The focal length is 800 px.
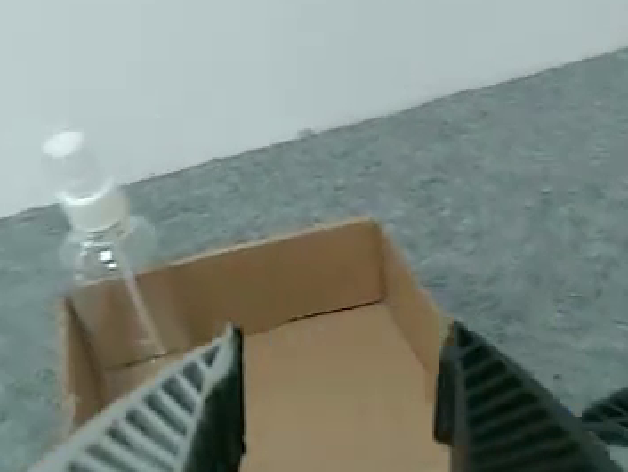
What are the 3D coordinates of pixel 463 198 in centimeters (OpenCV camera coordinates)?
(10.7, -2.7, 57.5)

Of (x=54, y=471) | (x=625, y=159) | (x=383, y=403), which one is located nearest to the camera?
(x=54, y=471)

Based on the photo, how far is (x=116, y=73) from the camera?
0.598 m

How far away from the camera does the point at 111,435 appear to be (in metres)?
0.104

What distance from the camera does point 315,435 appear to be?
0.426 meters

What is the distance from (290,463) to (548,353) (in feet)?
0.528

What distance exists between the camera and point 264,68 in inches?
25.22

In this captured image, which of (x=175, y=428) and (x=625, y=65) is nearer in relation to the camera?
(x=175, y=428)

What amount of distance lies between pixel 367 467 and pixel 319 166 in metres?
0.272

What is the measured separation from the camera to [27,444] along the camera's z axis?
1.472 ft

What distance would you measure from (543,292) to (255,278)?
7.03 inches

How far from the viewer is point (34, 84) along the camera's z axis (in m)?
0.584

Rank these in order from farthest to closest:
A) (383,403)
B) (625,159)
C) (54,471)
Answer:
1. (625,159)
2. (383,403)
3. (54,471)

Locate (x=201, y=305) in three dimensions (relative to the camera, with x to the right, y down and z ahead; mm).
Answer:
(-65, 40, 469)

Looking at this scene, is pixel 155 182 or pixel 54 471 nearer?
pixel 54 471

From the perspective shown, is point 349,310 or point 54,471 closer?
point 54,471

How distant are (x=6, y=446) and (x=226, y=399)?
37.6cm

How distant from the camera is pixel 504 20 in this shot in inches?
27.48

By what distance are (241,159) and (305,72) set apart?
0.294 ft

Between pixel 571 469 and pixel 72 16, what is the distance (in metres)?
0.541

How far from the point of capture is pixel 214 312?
475mm

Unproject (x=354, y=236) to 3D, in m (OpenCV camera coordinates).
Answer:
(0.024, 0.000, 0.476)

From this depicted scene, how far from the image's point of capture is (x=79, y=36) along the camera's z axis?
1.883 ft
